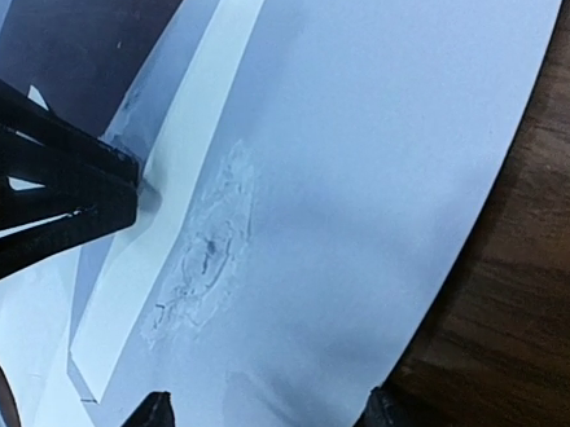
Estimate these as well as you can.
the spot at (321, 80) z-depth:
4.6 in
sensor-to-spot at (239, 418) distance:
4.8 in
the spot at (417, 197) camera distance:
3.8 in
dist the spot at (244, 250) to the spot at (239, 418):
2.0 in
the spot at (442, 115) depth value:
3.8 in
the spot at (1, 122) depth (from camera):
5.5 in
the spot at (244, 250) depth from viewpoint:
5.0 in
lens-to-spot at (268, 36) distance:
5.2 in
